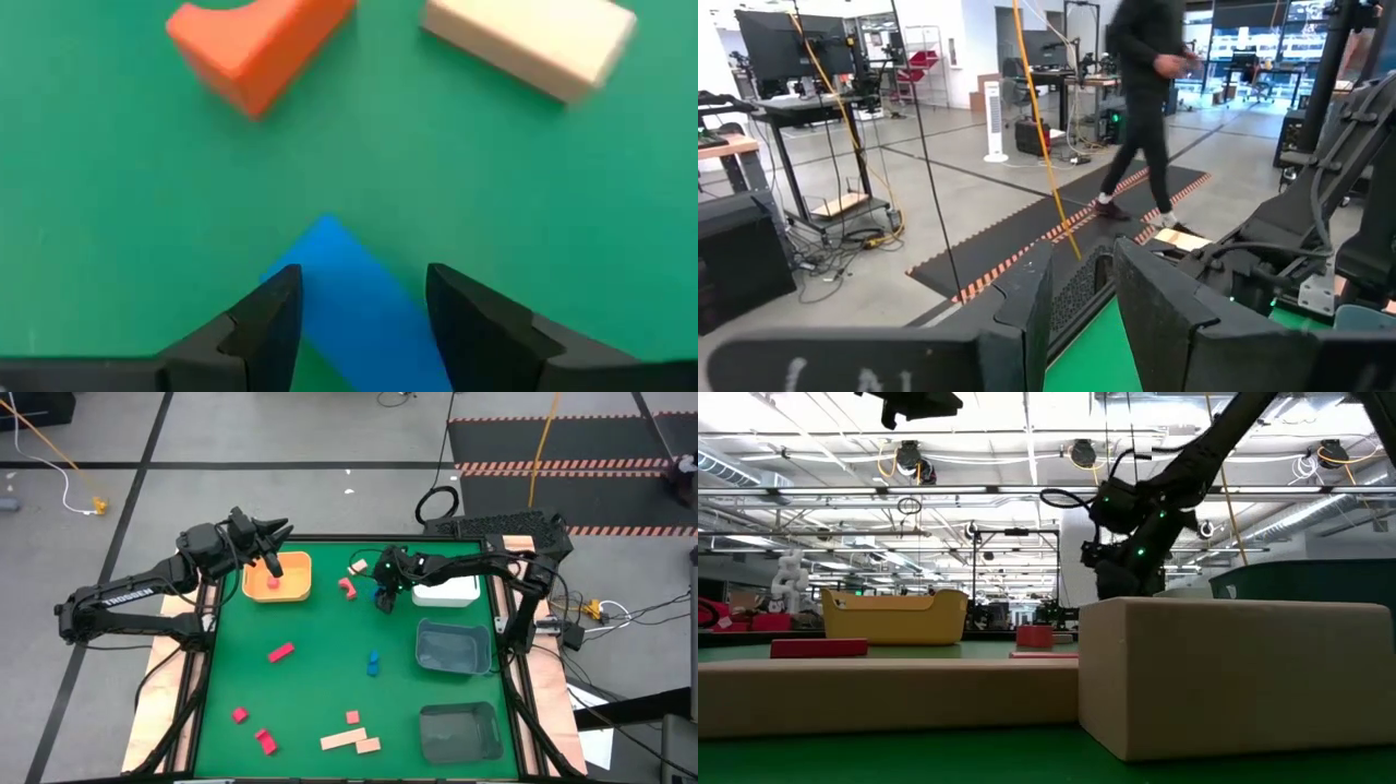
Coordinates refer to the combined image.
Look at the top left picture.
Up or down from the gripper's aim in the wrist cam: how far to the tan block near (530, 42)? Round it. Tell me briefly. Around 0.07 m up, I think.
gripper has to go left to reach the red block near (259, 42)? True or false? true
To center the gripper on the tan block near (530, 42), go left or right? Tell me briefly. Right, as far as I can tell.
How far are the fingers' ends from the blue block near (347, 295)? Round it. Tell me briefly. Around 0.02 m, I'd say.
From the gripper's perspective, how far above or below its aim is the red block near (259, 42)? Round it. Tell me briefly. You need 0.06 m up.
